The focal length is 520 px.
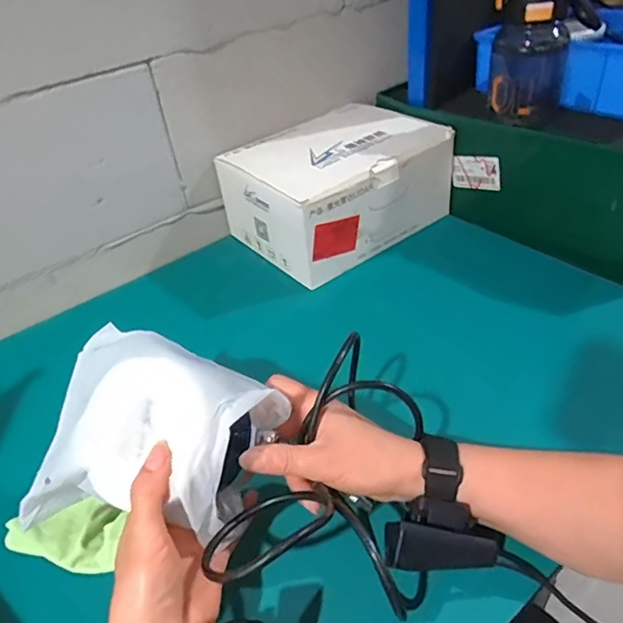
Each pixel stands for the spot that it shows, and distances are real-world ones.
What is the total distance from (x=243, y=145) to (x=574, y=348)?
513 mm

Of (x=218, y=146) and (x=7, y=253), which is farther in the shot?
(x=218, y=146)

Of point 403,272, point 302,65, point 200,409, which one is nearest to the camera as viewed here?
point 200,409

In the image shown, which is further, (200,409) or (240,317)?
(240,317)

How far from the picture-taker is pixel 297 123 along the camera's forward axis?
787 millimetres

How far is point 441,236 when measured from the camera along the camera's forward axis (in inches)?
29.00

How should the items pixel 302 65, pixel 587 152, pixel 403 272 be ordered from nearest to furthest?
pixel 587 152 → pixel 403 272 → pixel 302 65

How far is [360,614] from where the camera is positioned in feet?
1.22

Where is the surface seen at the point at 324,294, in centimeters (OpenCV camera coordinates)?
(1.6, -2.1, 67.1)

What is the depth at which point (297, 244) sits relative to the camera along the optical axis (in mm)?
647

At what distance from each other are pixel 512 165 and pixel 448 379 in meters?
0.29

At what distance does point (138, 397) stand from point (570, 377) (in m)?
0.48

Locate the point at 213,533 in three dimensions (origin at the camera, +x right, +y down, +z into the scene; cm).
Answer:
(-6.7, 15.2, 35.9)

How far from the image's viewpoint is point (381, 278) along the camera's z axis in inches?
26.79

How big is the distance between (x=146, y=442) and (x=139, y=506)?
0.136 feet

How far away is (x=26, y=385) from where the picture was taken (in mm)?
580

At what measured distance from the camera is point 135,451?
13.35 inches

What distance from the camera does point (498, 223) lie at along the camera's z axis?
735mm

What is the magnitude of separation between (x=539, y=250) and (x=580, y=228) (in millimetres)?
60

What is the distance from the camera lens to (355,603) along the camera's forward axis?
37.7 cm

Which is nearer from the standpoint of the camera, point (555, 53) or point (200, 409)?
point (200, 409)

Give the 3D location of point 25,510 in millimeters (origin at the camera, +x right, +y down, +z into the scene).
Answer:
(-198, 137, 362)

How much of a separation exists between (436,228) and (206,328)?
0.36 meters
